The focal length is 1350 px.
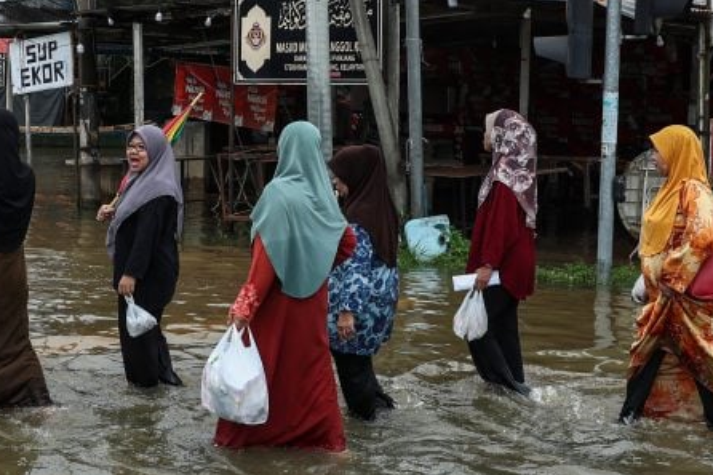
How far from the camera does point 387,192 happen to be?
6.55m

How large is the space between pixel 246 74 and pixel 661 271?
8.61 meters

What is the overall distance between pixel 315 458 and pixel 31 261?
23.8 ft

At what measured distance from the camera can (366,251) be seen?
6425 mm

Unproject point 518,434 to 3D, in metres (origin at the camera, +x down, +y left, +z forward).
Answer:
(0.95, -0.77, 6.83)

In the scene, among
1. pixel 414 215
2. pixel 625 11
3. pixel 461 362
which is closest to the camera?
pixel 461 362

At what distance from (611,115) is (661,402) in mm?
3980

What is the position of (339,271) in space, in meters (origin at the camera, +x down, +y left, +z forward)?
(0.15, 0.08, 6.36)

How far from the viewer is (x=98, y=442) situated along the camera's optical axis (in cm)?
630

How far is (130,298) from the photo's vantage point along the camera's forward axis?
271 inches

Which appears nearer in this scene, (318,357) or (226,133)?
(318,357)

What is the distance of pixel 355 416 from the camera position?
6864mm

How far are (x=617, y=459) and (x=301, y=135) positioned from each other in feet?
6.78

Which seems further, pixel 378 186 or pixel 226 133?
pixel 226 133

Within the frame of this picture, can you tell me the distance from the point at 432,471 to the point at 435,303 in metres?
4.84

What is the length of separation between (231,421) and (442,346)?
10.6 feet

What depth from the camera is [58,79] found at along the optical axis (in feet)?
53.6

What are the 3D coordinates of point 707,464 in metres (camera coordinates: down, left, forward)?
(0.99, -1.54, 6.36)

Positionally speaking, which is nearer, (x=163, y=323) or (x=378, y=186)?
(x=378, y=186)

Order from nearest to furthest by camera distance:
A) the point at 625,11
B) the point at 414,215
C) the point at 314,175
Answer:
1. the point at 314,175
2. the point at 625,11
3. the point at 414,215

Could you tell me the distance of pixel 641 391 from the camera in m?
6.87

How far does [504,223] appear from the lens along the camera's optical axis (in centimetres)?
715

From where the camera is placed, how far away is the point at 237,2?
14515 mm
